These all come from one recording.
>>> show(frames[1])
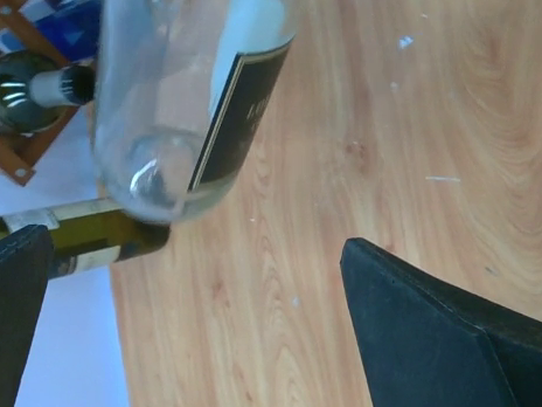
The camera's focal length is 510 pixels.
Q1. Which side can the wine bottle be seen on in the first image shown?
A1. left

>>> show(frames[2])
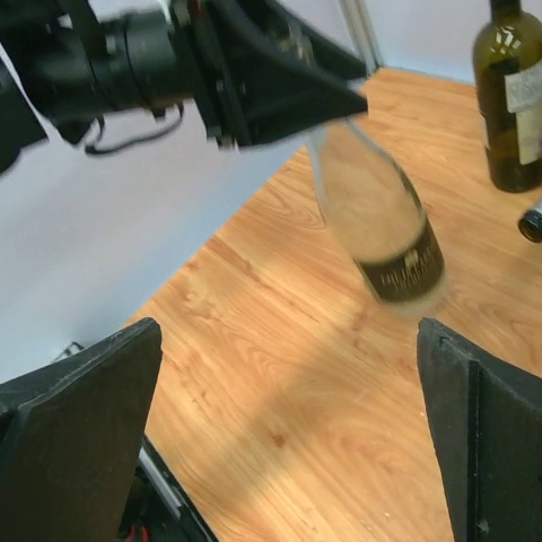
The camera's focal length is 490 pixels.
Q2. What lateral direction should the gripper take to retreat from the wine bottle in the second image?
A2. left

